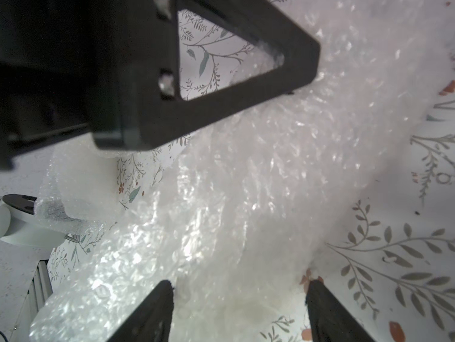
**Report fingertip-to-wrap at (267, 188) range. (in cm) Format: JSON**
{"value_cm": 4.8}

